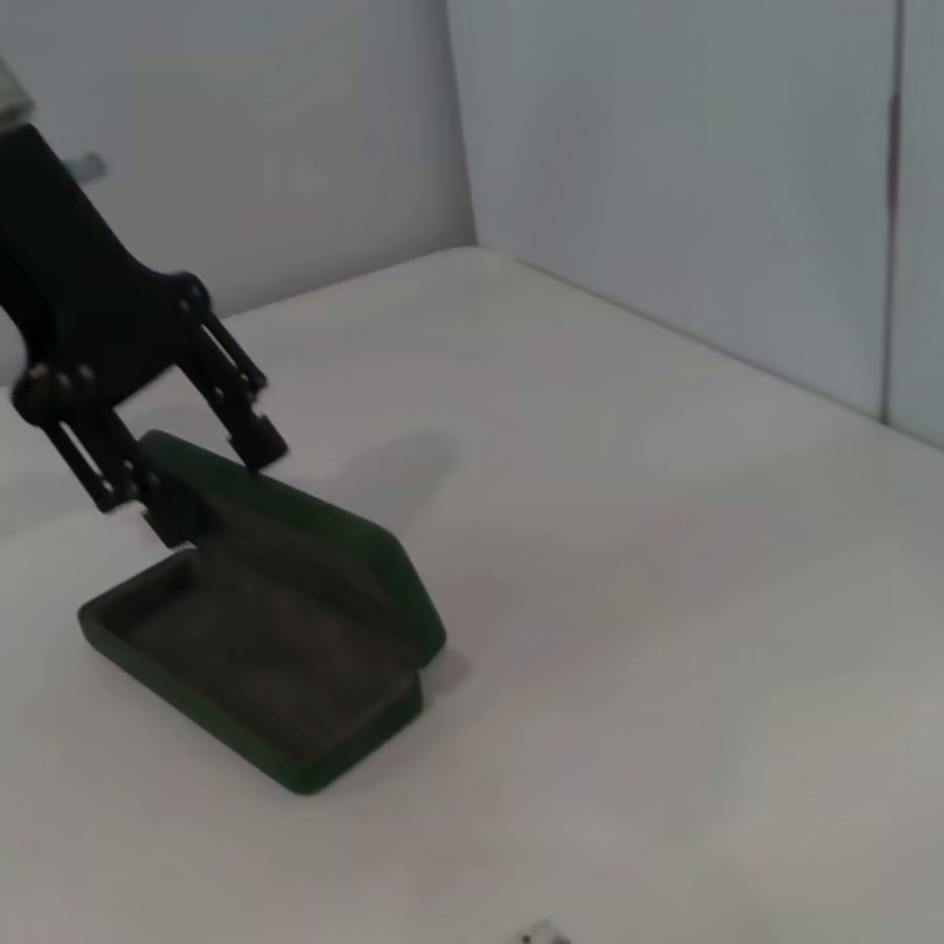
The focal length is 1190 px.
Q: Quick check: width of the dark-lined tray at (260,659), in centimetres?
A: approx. 10.1 cm
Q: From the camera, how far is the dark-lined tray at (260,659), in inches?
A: approx. 19.3 in
